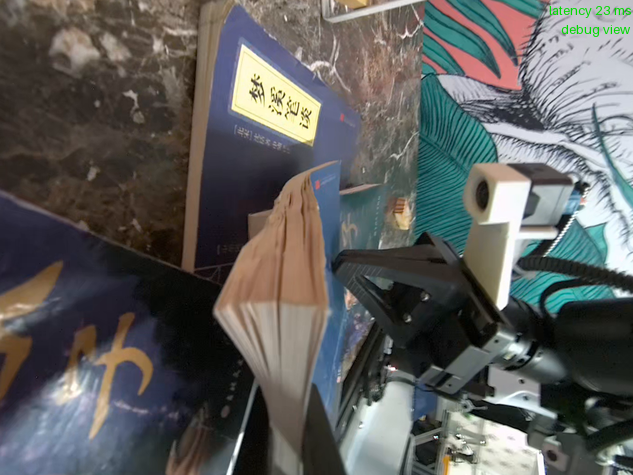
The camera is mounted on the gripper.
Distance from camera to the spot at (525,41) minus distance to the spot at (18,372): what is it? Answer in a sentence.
With the spot at (18,372) set to zero depth, the spot at (525,41) sits at 495 mm.
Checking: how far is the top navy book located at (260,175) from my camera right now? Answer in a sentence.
The z-distance from the camera to the top navy book located at (260,175) is 184 mm.
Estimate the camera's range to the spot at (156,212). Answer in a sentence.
The distance from the camera to the spot at (156,212) is 135 mm.
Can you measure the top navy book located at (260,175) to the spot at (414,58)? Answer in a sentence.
Going straight from the top navy book located at (260,175) to the spot at (414,58) covers 465 mm.
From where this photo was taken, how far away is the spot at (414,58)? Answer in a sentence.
The range from the camera to the spot at (414,58) is 524 mm.
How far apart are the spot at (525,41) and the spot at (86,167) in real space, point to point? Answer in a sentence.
The straight-line distance between the spot at (525,41) and the spot at (86,167) is 714 mm.
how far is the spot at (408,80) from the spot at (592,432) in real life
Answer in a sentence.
From the spot at (592,432) to the spot at (408,80) it is 459 mm.
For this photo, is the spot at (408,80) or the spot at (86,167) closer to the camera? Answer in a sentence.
Checking the spot at (408,80) against the spot at (86,167), the one with less depth is the spot at (86,167).
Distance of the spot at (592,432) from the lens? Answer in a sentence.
The camera sees the spot at (592,432) at a depth of 266 mm.
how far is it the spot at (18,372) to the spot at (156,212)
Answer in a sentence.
A straight line from the spot at (18,372) to the spot at (156,212) would be 76 mm long.
